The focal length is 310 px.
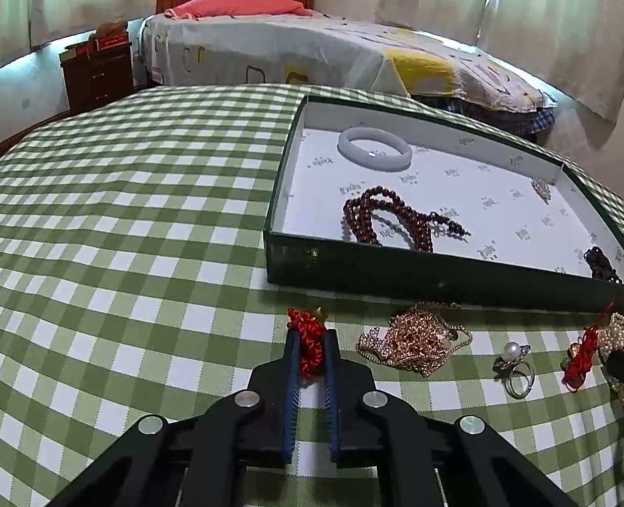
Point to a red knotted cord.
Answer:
(308, 343)

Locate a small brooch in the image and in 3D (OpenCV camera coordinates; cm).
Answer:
(542, 187), at (26.2, -7.8, 27.7)

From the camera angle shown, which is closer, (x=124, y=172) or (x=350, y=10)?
(x=124, y=172)

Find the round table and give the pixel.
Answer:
[86,240]

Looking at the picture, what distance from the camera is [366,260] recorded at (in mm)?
137

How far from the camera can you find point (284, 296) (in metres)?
0.153

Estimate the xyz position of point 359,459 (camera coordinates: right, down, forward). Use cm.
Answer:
(1.2, 5.0, 6.3)

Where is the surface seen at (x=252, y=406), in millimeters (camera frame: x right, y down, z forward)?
(-16, 40, 73)

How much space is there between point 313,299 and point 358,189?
10.6cm

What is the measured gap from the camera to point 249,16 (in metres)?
1.369

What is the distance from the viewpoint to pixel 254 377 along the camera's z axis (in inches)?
3.57

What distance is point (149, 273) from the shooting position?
153mm

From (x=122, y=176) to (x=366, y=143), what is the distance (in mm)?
223

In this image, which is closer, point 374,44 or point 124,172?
point 124,172

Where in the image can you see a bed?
[313, 53]

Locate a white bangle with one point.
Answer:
[374,148]

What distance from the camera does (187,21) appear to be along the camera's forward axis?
1.127 metres

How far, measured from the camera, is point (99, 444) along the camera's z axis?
87 mm

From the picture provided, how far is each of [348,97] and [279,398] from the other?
1.422 ft

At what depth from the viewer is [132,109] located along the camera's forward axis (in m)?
0.330

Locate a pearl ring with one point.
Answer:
(517, 366)

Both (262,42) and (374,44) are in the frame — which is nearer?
(374,44)

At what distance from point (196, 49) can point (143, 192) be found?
108.2 centimetres
